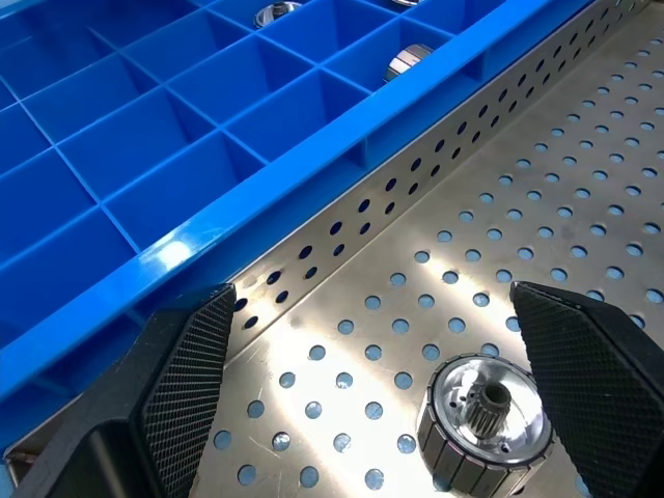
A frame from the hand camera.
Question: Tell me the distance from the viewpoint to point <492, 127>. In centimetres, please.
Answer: 23.8

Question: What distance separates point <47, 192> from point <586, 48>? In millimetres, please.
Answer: 332

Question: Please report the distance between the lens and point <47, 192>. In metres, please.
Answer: 0.191

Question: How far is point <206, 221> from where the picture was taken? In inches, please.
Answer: 5.3

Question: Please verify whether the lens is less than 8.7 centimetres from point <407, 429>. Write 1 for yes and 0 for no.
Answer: 0

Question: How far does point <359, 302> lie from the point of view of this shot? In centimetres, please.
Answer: 19.3

